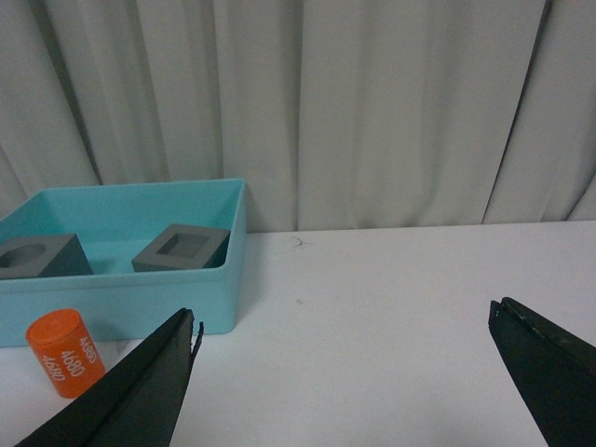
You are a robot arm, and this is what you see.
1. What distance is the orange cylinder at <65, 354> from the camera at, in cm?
I'd estimate 33.9 centimeters.
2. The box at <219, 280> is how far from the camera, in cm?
It's roughly 38.7 centimeters from the lens.
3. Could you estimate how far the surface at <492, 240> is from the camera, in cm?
It's roughly 59.9 centimeters from the lens.
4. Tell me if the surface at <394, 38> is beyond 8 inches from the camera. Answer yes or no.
Yes
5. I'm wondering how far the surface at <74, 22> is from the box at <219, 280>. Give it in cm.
They're about 37.7 centimeters apart.
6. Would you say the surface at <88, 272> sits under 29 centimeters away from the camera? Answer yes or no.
No
